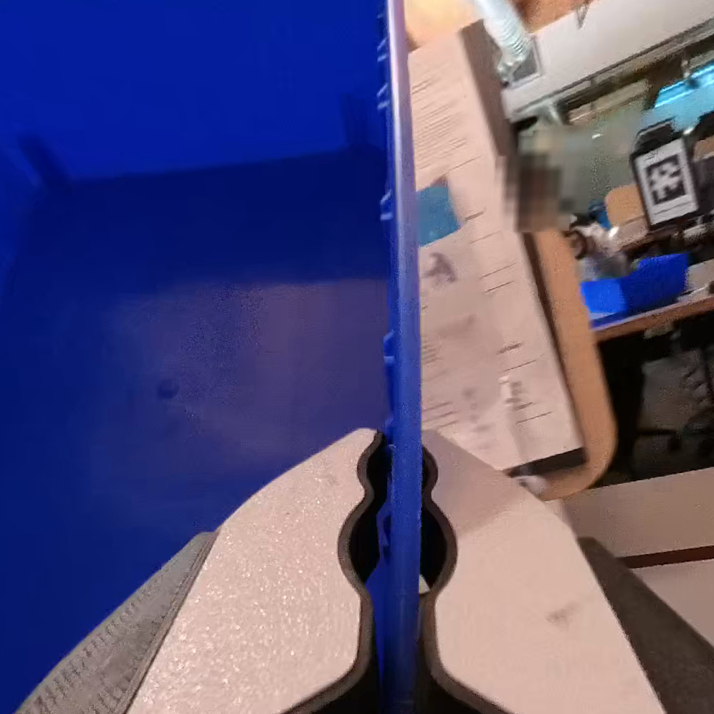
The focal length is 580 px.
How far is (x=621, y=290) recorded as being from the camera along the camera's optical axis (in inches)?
65.64

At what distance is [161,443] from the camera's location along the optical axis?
0.23 meters

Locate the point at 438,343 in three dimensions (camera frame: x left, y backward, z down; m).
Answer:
(-0.073, -0.512, -0.007)

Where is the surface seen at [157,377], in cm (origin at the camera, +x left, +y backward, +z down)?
(8.0, -24.6, 1.2)

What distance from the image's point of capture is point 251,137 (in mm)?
309

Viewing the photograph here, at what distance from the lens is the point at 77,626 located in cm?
18.7

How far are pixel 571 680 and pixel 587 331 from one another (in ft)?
1.43

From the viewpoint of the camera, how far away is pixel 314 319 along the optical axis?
9.85 inches

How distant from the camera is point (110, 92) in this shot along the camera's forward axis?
297 millimetres

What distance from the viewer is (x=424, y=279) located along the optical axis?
0.54 m

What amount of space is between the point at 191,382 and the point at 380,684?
6.42 inches

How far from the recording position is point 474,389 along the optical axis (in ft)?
1.59

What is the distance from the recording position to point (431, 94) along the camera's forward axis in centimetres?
60.9

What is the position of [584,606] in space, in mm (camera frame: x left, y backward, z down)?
(-32, -74, 35)
